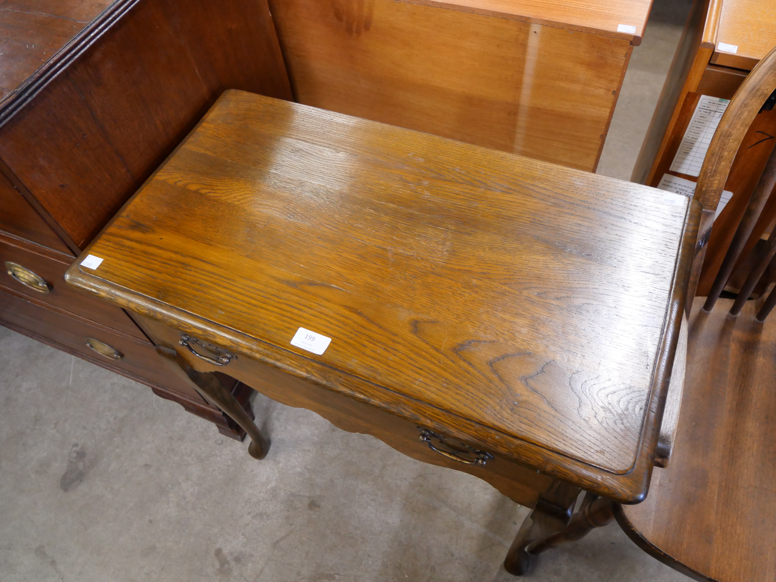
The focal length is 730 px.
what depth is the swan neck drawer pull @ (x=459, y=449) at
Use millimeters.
906 mm
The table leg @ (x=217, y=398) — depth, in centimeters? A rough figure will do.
123 cm
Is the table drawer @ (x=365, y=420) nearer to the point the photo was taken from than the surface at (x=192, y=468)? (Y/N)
Y
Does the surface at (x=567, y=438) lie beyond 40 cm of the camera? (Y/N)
Y
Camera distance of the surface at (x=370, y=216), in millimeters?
1018 mm
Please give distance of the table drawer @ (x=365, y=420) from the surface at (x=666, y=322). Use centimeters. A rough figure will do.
40 cm
